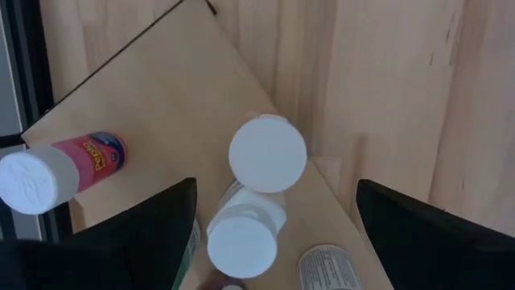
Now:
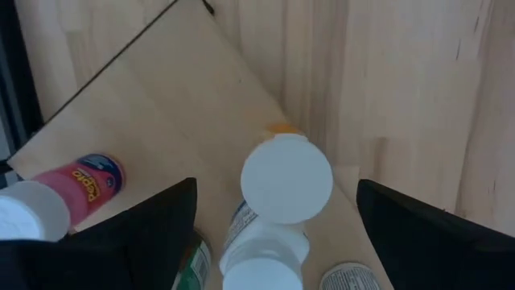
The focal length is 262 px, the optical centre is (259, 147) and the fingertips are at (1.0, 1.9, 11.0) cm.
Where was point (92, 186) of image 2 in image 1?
[99, 157]
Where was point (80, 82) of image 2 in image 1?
[91, 69]
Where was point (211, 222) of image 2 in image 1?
[202, 200]
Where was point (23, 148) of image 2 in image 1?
[36, 124]
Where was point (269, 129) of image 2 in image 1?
[257, 111]
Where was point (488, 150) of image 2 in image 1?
[458, 149]
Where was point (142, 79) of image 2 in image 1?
[150, 66]
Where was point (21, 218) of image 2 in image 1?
[40, 175]
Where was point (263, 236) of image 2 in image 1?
[246, 202]
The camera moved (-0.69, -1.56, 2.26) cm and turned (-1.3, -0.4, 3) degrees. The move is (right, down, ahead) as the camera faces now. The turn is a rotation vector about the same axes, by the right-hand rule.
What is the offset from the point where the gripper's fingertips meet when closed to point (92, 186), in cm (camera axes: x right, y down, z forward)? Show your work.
Match in image 1: (99, 157)
Lens distortion: small
Corrected for the turn = (99, 157) rotated by (1.3, 0.4, -3) degrees = (102, 159)
Shift in y = 159 − 186 = -27 px
Pixels from centre = 159 − 147 = 12 px
Depth = (focal length × move down − pixels from centre × move ahead) ÷ shift = (262 × (-1.56) − 12 × 2.26) ÷ (-27) = (-408.72 − 27.12) ÷ (-27) = -435.84 ÷ (-27) = 16.1 cm
Right of the camera ≈ -10.4 cm
Down from the camera ≈ 2.5 cm
From the fingertips = (right, down, depth) − fingertips = (-10.4, 2.5, 16.1) − (1.0, 1.9, 11.0) = (-11.4, 0.6, 5.1) cm
Between the fingers? no
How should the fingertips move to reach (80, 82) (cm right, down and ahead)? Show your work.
Match in image 1: (91, 69)
Lens distortion: small
Corrected for the turn = (91, 69) rotated by (1.3, 0.4, -3) degrees = (88, 72)
Shift in y = 72 − 82 = -10 px
Pixels from centre = 72 − 147 = -75 px
Depth = (focal length × move down − pixels from centre × move ahead) ÷ shift = (262 × (-1.56) − (-75) × 2.26) ÷ (-10) = (-408.72 − (-169.5)) ÷ (-10) = -239.22 ÷ (-10) = 23.9 cm
Right of the camera ≈ -16.6 cm
Down from the camera ≈ -6.0 cm
From the fingertips = (right, down, depth) − fingertips = (-16.6, -6.0, 23.9) − (1.0, 1.9, 11.0) = (-17.6, -7.9, 12.9) cm
Between the fingers? no
